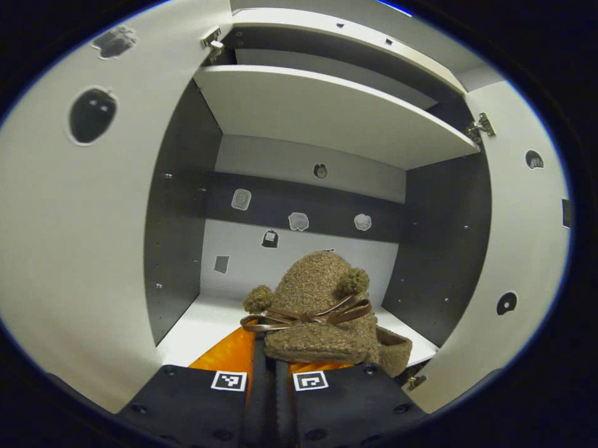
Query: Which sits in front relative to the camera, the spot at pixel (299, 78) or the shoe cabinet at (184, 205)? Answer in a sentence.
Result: In this photo, of the spot at pixel (299, 78) and the shoe cabinet at (184, 205), the one closer to the camera is the spot at pixel (299, 78).
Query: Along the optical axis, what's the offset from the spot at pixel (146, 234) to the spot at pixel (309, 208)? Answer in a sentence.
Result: Along the viewing axis, the spot at pixel (309, 208) lies beyond the spot at pixel (146, 234) by 0.281 m.
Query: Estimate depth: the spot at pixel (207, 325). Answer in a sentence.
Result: The distance from the camera to the spot at pixel (207, 325) is 0.301 m.
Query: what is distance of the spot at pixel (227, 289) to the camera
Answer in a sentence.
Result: The distance between the lens and the spot at pixel (227, 289) is 0.434 m.
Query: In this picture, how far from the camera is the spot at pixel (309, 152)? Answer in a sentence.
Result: Relative to the camera, the spot at pixel (309, 152) sits at a depth of 0.436 m.
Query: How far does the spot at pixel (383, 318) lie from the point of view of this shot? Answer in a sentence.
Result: The camera is separated from the spot at pixel (383, 318) by 0.439 m.
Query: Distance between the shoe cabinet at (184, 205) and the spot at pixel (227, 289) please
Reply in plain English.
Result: Straight-line distance, the shoe cabinet at (184, 205) to the spot at pixel (227, 289): 0.267 m.
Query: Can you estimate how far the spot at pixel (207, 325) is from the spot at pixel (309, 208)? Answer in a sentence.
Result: The spot at pixel (207, 325) lies at a distance from the spot at pixel (309, 208) of about 0.354 m.
